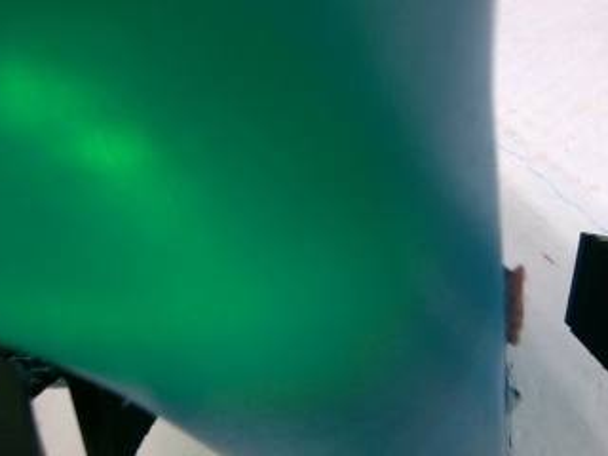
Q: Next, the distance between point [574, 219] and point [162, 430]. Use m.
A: ~0.192 m
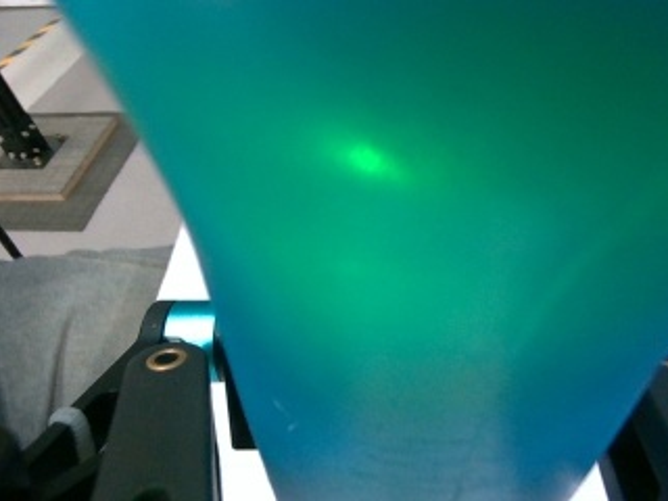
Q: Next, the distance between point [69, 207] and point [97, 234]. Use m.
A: ~0.172 m
